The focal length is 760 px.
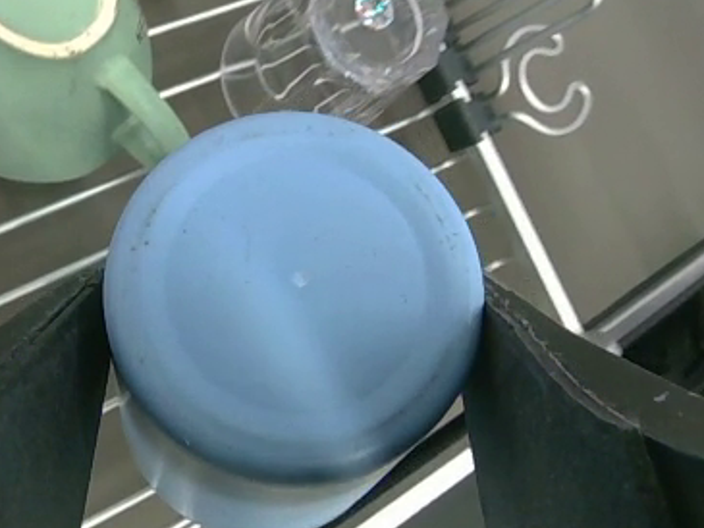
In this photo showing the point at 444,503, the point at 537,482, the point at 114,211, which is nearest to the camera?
the point at 537,482

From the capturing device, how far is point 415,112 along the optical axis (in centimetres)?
32.4

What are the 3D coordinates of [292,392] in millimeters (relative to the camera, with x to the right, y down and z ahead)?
(-9, 19, 112)

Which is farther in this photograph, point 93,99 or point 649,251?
point 649,251

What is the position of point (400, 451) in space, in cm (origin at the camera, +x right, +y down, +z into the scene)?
(0.7, 2.8, 11.8)

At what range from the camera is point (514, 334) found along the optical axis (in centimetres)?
11.6

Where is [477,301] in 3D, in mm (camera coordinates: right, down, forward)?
(20, 6, 125)

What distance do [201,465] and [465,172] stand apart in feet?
0.782

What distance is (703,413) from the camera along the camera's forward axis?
3.37 inches

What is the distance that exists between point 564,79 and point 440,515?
236 millimetres

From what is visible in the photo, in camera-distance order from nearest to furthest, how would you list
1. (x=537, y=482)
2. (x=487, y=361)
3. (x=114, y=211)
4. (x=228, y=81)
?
1. (x=537, y=482)
2. (x=487, y=361)
3. (x=228, y=81)
4. (x=114, y=211)

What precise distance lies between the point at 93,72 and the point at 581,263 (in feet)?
0.930

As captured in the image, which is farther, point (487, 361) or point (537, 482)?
point (487, 361)

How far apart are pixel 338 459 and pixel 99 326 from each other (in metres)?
0.053

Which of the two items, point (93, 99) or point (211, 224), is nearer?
point (211, 224)

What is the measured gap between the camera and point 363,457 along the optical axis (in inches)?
4.46

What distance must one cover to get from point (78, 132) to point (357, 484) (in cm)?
15.7

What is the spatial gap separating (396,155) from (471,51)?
206 millimetres

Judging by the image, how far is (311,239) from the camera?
0.117 m

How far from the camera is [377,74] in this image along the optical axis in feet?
0.780

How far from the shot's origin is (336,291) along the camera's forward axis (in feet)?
0.381

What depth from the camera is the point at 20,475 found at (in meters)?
0.099

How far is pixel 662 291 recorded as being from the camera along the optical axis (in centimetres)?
42.7
